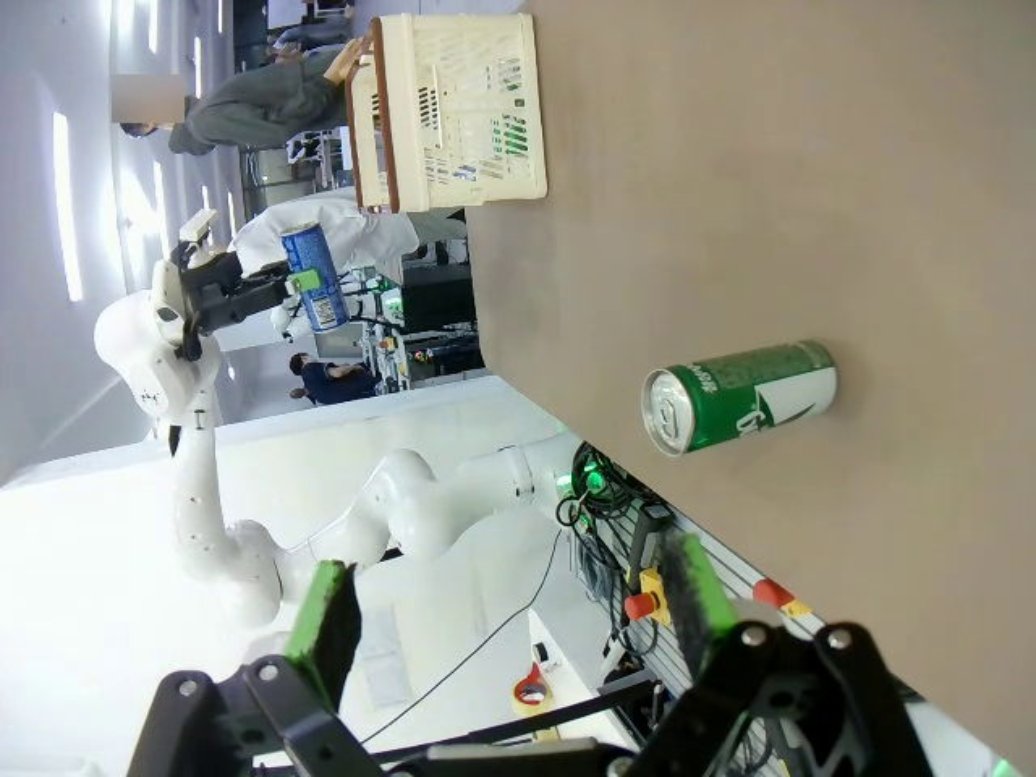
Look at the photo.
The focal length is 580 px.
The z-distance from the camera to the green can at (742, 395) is 320 mm.
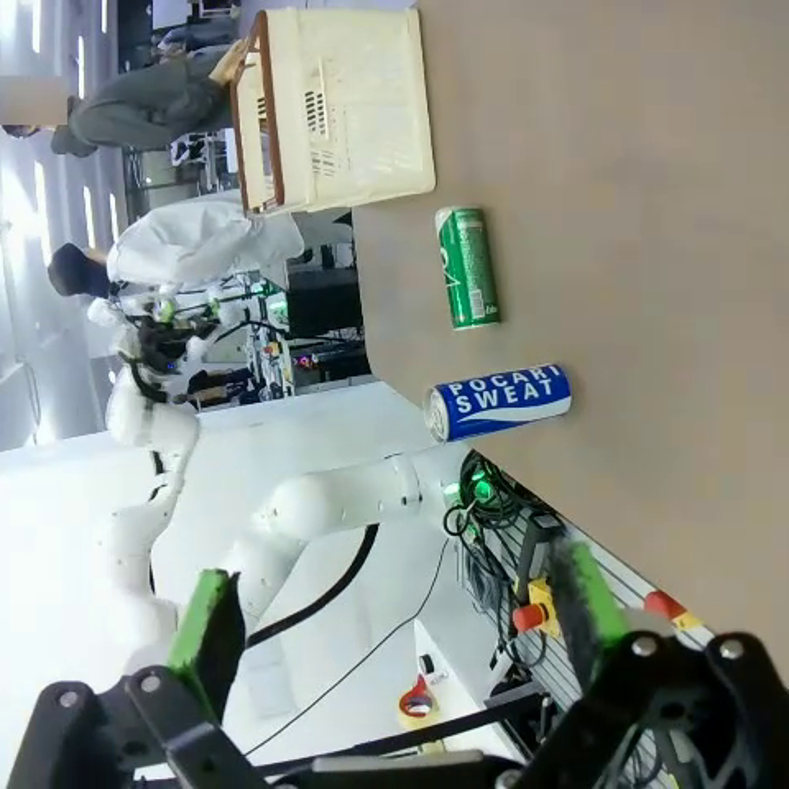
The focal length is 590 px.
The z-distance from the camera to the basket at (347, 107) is 645 mm.
